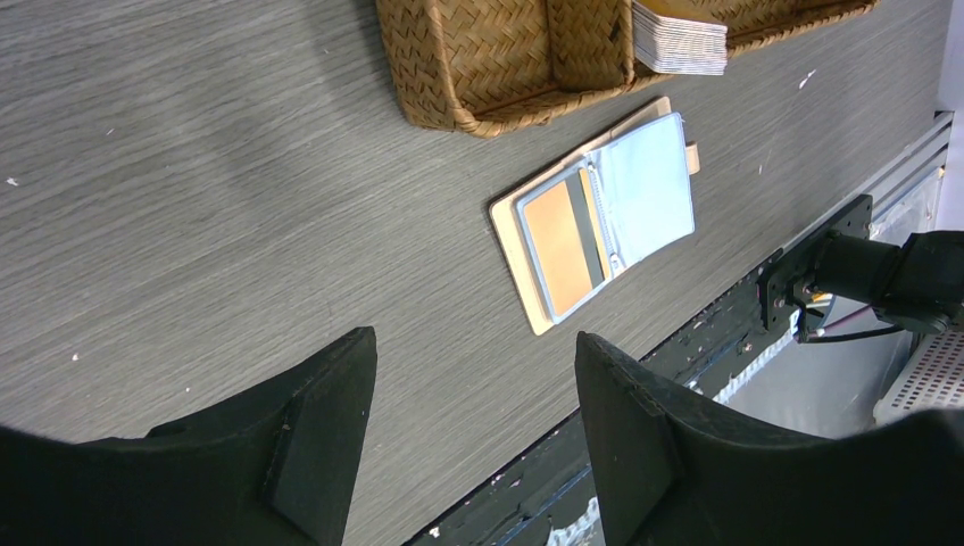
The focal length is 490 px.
Query: Which way should I jog the tool to line it up with the wicker tray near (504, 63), left or right?
Result: right
Query: The wicker tray: how far in front of the fingers, along the direction the hand points? (in cm)
Result: 18.0
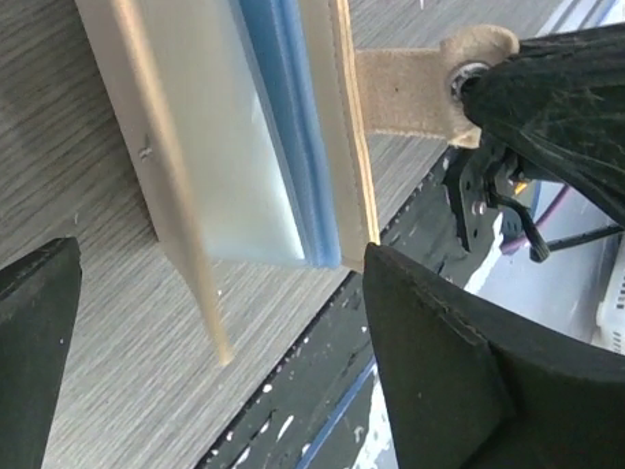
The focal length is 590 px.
Query: The card holder near (244, 88): how far in front of the fingers, along the direction the hand points? (in cm)
Result: 3.0
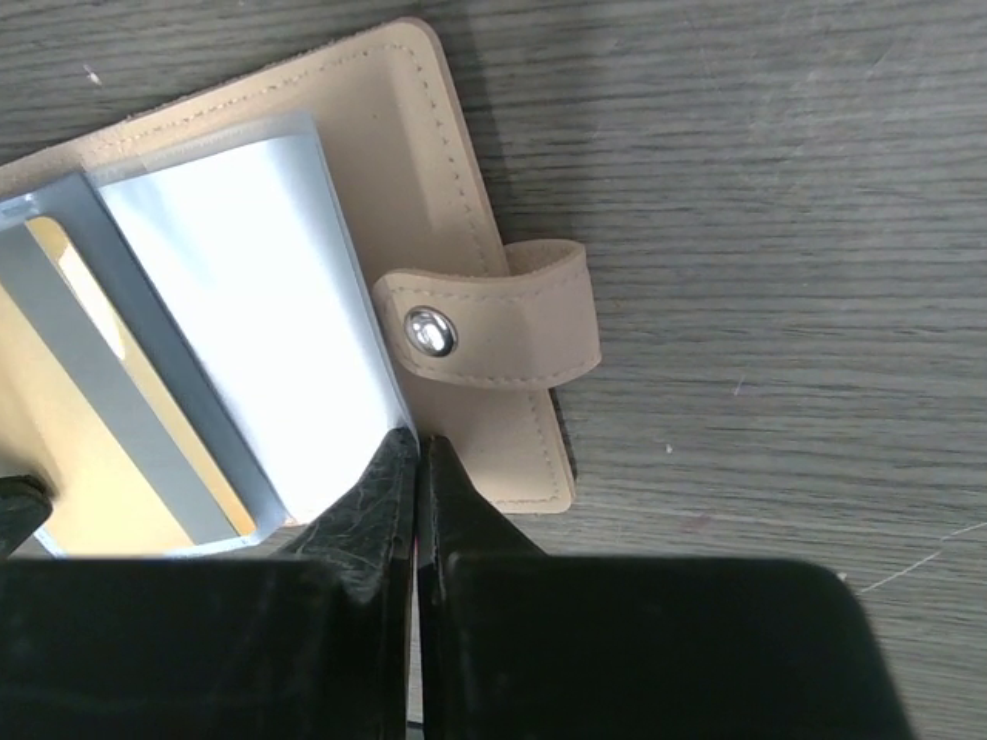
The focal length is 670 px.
Query: The card holder near (370, 84): how far in front of the fingers, along the direction the hand points? (in cm)
Result: 2.1
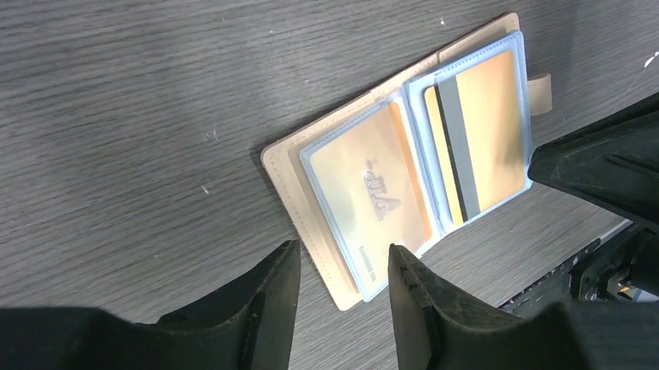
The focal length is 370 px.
Query: The gold VIP card near (360, 166): how far in front of the fingers, along the direction the hand points? (in cm)
Result: 4.5
